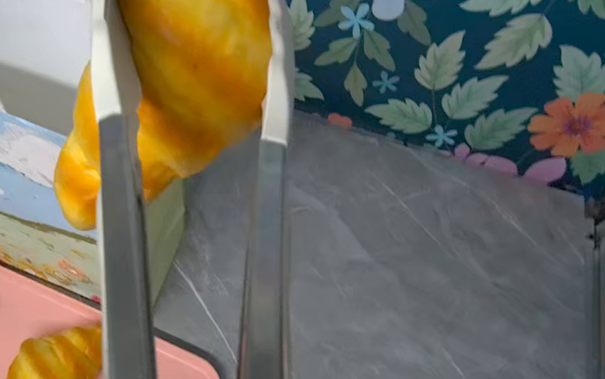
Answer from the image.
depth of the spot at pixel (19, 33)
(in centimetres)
35.7
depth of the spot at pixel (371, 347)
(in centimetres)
50.6
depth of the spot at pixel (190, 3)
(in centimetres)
14.8
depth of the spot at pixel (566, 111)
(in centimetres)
60.8
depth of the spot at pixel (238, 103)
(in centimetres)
16.5
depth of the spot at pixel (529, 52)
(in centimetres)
56.8
